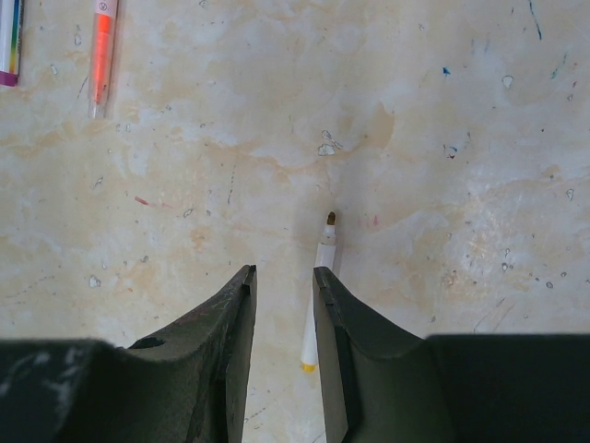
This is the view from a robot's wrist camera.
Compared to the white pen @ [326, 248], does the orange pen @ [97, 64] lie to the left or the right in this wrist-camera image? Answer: left
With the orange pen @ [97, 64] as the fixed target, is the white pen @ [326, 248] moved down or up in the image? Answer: up
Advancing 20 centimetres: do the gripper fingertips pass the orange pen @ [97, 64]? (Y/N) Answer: Y
